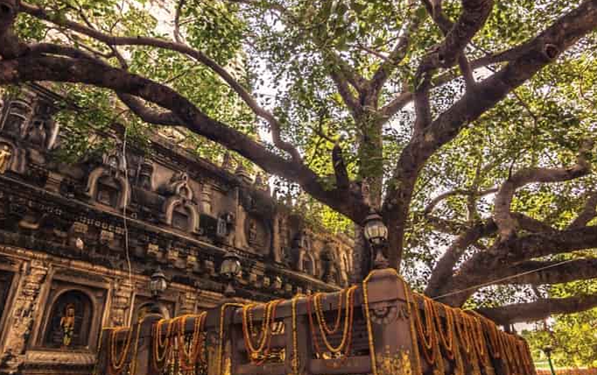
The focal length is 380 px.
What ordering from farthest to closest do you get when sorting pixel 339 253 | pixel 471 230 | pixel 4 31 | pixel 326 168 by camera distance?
pixel 339 253 > pixel 326 168 > pixel 471 230 > pixel 4 31

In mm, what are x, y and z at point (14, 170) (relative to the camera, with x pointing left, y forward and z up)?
(6041, 7788, 364)

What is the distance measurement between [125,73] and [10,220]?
155 inches

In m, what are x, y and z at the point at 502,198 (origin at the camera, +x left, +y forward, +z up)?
(-5.06, 9.54, -0.27)

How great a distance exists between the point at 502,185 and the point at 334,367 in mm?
7312

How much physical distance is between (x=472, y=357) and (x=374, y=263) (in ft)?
7.04

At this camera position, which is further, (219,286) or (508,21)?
(219,286)

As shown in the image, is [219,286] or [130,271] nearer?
[130,271]

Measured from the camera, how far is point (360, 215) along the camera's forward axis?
8169 mm

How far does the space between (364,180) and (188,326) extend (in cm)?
525

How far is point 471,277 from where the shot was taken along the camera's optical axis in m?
9.05

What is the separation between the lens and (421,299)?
5089 mm

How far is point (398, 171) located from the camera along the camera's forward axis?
8.21 m

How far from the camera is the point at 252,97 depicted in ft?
29.7

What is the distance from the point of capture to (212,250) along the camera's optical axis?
436 inches

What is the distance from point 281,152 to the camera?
37.2 feet

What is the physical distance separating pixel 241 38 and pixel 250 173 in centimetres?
614

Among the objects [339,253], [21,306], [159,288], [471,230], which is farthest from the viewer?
[339,253]

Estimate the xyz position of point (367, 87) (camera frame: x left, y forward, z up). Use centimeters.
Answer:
(-186, 1029, 273)

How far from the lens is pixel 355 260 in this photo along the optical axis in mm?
8863

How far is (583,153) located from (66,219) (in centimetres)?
1225

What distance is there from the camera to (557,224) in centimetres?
1311

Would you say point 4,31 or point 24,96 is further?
point 24,96
